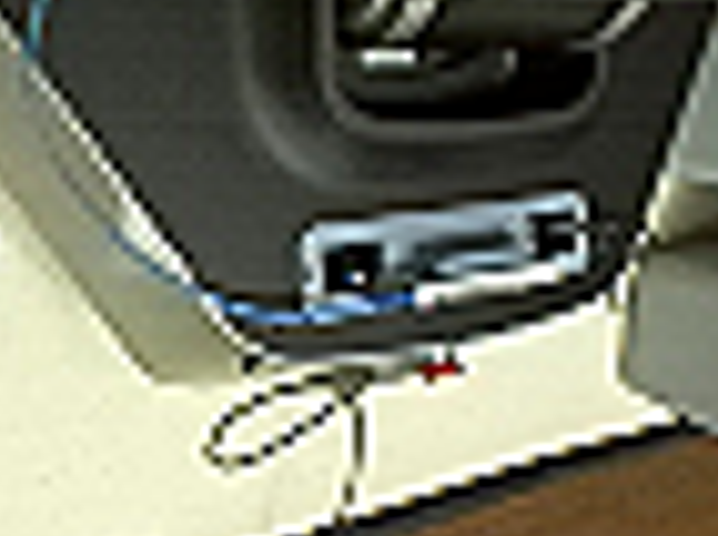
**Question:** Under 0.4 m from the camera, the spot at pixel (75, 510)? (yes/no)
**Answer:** No

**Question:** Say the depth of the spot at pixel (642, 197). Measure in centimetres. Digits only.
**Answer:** 67.0

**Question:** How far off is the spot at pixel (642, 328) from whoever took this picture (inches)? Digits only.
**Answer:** 47.1

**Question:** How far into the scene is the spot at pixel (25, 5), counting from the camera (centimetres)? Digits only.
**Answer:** 42.3

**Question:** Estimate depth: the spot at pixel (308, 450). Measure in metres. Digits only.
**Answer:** 0.969

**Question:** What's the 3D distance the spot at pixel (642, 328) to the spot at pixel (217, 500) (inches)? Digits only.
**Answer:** 23.5

